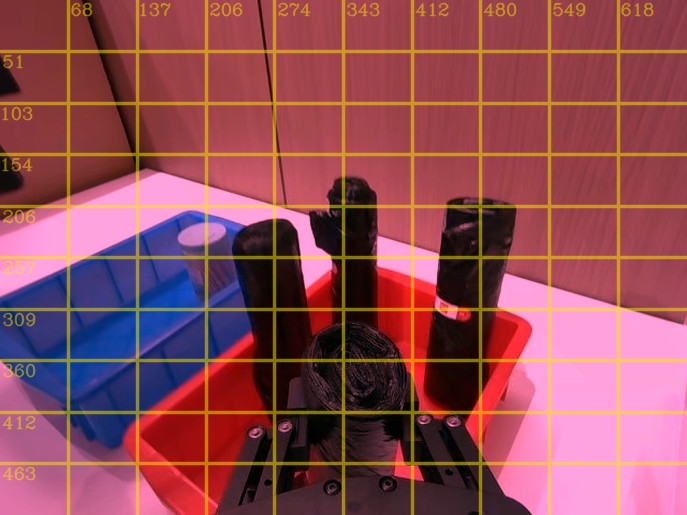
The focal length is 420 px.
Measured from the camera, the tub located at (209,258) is 0.422 m away.
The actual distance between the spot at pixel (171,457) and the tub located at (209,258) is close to 0.196 m.
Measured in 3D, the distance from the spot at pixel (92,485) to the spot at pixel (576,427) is 0.359 m.
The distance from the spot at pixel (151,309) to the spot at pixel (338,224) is 0.258 m.
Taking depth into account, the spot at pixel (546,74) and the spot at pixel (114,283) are 0.473 m apart.
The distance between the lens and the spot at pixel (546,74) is 0.378 m.
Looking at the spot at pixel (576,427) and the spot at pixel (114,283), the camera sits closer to the spot at pixel (576,427).
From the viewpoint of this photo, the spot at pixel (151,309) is 0.459 m away.
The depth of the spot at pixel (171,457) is 0.277 m.
